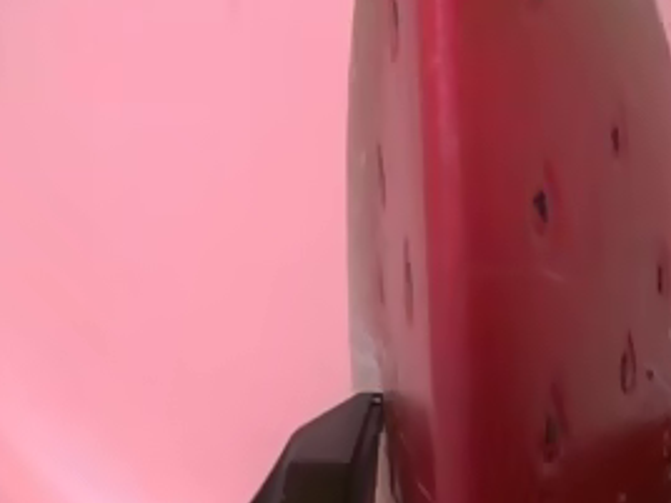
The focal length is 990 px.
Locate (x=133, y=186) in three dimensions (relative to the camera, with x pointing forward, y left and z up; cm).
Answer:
(20.0, 3.8, 1.2)

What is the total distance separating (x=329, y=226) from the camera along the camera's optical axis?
0.19m

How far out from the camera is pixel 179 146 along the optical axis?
7.62 inches

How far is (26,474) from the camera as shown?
241 millimetres

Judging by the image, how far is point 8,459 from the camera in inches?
9.50

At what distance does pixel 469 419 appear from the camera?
3.21 inches

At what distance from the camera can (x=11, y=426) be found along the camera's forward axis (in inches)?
9.39

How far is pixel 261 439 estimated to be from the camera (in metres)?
0.21

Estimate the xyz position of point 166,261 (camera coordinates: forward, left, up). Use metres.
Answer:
(0.203, 0.033, -0.003)

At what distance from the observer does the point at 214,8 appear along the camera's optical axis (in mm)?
184

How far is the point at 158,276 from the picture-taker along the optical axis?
0.20 meters
